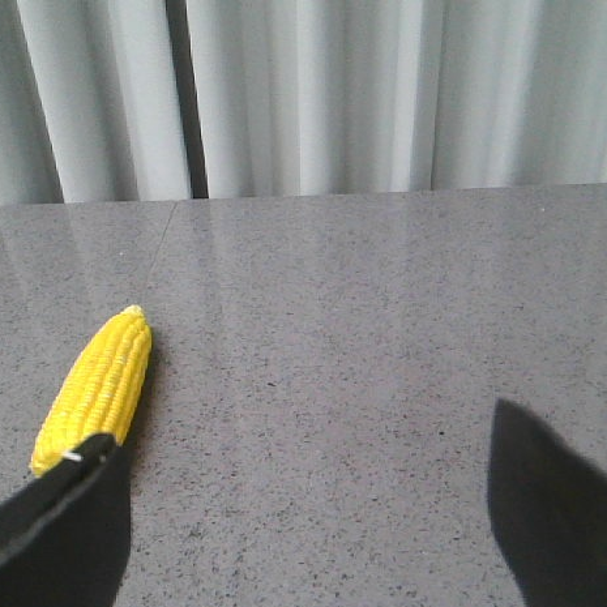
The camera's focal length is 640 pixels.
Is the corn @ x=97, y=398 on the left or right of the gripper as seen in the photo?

left

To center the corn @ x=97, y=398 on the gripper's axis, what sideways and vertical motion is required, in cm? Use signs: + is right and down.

-12.8, 12.3

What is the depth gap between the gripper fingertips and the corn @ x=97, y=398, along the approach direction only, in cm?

24.5

